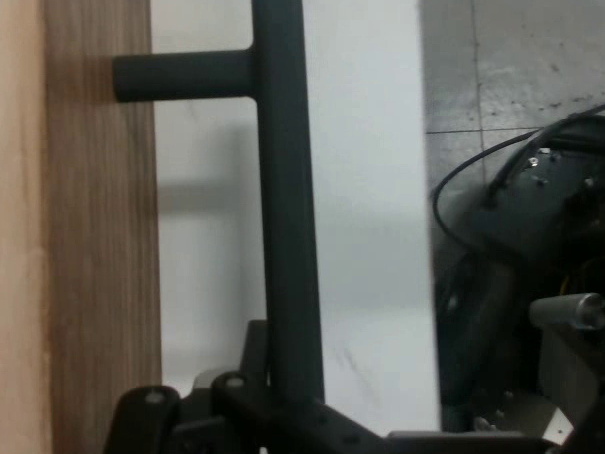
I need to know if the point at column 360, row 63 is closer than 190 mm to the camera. no
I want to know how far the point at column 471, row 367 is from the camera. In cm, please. About 64.7 cm.
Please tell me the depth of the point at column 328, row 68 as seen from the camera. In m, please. Somewhere near 0.255 m.
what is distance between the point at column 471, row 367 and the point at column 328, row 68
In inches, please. It's about 18.8 in.
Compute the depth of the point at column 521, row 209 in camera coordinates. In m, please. Looks like 0.680 m.
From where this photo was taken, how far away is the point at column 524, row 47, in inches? Close to 33.8 in.
